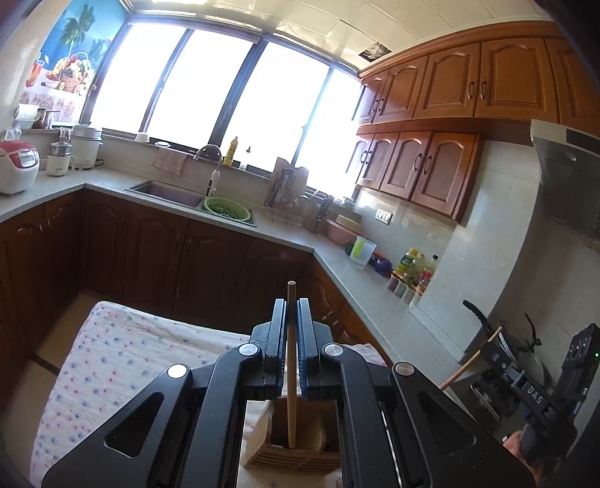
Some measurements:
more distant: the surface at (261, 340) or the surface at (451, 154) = surface at (451, 154)
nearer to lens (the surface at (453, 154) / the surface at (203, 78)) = surface at (453, 154)
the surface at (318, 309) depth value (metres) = 1.10
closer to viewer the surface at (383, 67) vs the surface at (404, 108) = surface at (404, 108)
